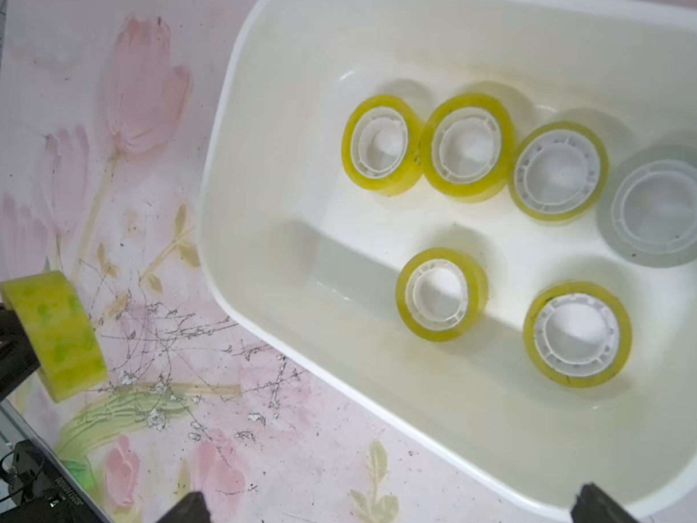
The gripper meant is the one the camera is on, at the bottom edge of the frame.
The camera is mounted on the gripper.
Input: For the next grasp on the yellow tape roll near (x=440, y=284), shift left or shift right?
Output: right
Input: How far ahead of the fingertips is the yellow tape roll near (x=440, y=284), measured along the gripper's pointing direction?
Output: 14 centimeters
